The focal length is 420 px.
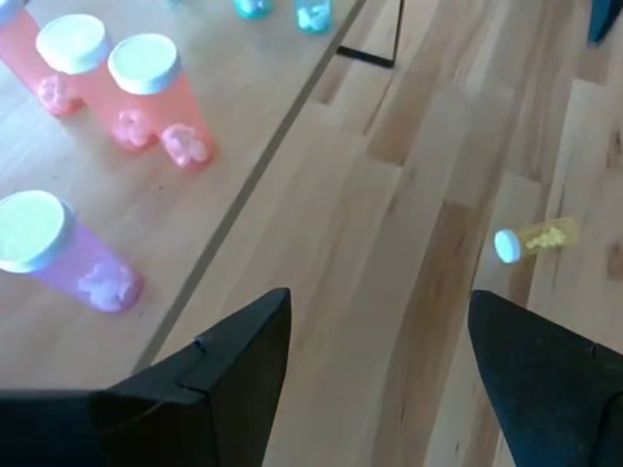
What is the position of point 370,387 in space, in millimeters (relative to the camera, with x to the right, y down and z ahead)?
(43, 111, 298)

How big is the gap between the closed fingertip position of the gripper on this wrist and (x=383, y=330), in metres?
0.217

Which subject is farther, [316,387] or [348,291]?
[348,291]

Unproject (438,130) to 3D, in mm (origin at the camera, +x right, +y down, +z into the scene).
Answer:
(122, -99, 394)

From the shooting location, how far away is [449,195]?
362 mm

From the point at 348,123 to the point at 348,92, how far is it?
0.131ft

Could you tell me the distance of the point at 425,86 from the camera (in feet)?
1.380

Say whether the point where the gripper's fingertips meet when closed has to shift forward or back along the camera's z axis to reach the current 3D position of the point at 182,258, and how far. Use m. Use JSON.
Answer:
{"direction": "forward", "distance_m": 0.089}

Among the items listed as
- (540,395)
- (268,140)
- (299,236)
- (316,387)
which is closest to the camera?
(540,395)

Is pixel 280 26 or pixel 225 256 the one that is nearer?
pixel 280 26

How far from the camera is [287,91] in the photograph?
0.773 feet

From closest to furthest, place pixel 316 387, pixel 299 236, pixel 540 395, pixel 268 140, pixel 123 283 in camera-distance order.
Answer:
1. pixel 540 395
2. pixel 123 283
3. pixel 268 140
4. pixel 316 387
5. pixel 299 236

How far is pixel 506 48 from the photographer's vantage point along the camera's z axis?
17.15 inches

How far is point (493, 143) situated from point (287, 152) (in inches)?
7.66

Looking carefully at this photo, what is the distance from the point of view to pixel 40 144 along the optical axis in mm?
233

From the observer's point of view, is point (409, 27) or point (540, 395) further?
point (409, 27)

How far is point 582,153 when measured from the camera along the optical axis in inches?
14.56

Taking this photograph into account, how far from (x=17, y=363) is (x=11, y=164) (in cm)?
10.6

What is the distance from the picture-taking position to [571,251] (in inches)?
12.96

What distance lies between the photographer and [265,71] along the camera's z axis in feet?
0.797

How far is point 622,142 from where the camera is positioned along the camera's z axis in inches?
14.65

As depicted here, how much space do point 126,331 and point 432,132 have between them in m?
0.317

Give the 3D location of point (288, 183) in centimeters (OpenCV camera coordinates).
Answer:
(-1.9, -4.5, 38.1)

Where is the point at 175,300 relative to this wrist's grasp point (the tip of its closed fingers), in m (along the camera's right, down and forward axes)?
(-0.079, 0.009, 0.080)

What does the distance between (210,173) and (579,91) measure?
39.0 cm

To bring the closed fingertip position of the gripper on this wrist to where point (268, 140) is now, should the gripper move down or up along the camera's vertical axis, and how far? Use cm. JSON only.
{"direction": "up", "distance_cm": 6.8}
